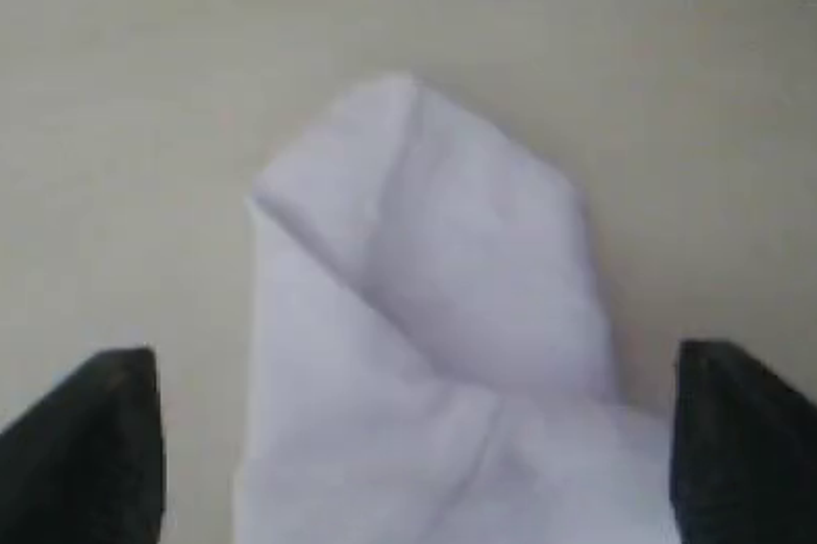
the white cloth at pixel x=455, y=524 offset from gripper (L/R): 7mm right
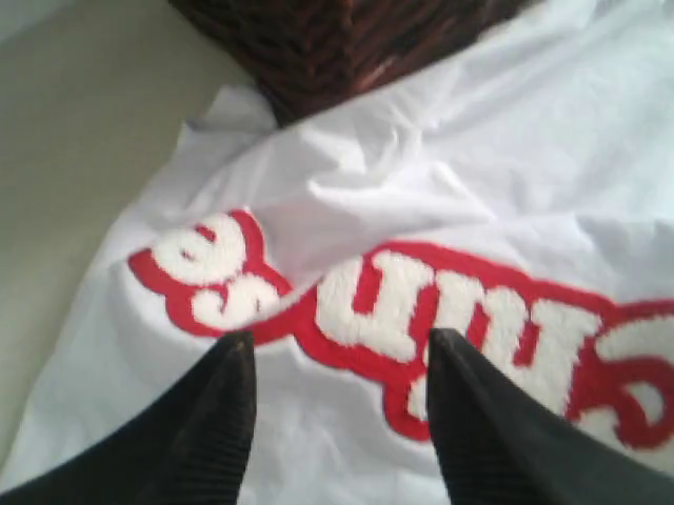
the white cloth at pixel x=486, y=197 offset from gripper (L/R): 79mm right
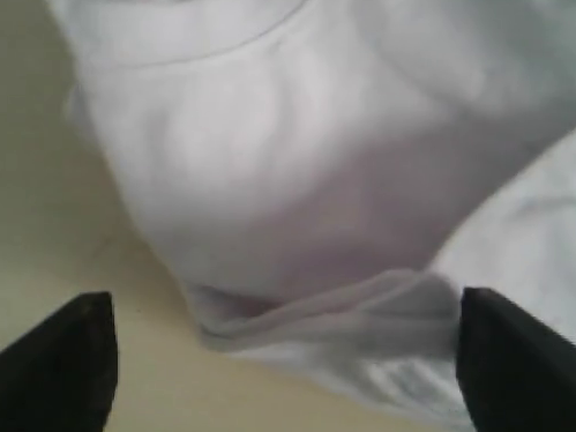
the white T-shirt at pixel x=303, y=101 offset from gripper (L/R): 5mm right
